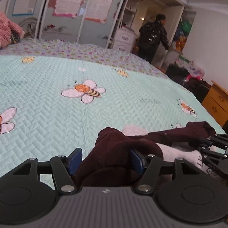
depth reading for the bed @ (52,98): 14.5 inches
Euclidean distance pixel (181,33) to the bed @ (52,98): 113.0 inches
depth to pixel (110,111): 16.2 inches
distance from camera to pixel (181,33): 81.5 inches
camera-to-pixel (31,124) distance: 10.5 inches
